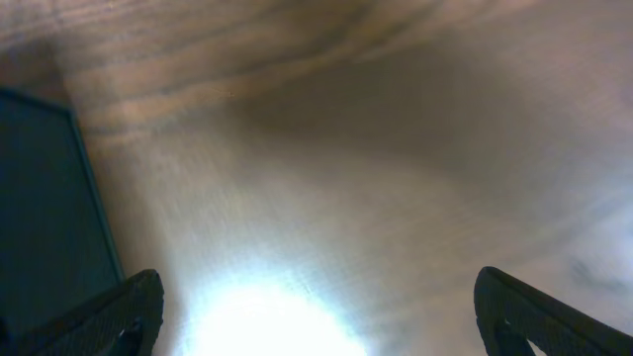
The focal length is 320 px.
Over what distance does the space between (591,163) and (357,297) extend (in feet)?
0.626

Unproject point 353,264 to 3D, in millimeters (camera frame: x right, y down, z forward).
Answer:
(26, 58, 211)

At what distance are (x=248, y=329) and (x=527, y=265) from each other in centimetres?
19.4

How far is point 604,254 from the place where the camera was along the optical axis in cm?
22.4

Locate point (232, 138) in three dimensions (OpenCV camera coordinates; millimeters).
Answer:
(-52, -24, 208)

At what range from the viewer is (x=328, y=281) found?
0.210 metres

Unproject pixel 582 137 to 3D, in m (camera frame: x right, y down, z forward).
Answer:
(0.191, -0.027, 0.226)

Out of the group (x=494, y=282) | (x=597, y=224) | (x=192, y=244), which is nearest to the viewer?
(x=494, y=282)

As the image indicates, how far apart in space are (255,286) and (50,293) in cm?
10.4

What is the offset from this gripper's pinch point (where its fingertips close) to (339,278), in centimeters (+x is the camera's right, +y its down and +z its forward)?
(1.7, 3.2, 11.6)

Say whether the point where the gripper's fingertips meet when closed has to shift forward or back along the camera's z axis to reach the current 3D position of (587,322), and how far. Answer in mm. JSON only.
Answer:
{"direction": "back", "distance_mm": 33}

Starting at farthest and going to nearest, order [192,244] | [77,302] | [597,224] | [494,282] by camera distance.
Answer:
[597,224], [192,244], [77,302], [494,282]

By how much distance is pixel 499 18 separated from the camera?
0.734 ft

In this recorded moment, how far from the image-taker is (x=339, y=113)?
213 mm

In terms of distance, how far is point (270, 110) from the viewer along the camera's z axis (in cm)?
21.0

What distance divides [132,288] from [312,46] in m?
0.180

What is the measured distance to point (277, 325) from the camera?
206 mm

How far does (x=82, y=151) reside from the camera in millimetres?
199

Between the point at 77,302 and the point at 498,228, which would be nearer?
the point at 77,302

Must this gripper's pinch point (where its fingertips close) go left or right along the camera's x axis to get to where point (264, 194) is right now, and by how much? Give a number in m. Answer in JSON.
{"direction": "left", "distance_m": 0.032}

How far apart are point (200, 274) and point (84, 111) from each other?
12.7cm

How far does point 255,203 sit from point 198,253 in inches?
1.90

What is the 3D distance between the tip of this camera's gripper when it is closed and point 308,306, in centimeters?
12.4

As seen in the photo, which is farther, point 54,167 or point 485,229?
point 485,229

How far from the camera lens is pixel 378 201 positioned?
0.214 metres

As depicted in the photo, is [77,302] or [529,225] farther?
[529,225]

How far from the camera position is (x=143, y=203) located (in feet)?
0.664
